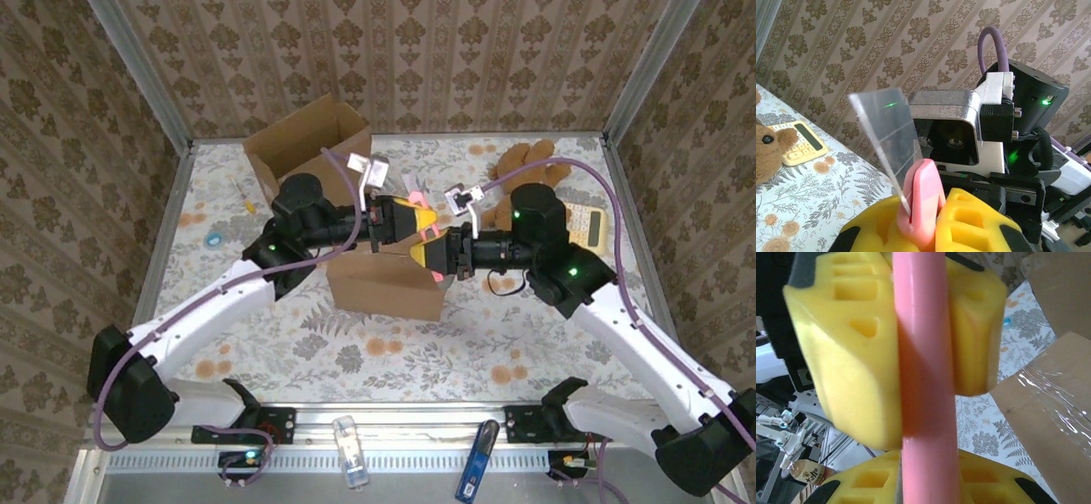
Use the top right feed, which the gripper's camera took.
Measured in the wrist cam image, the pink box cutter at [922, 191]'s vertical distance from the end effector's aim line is 1 in up.
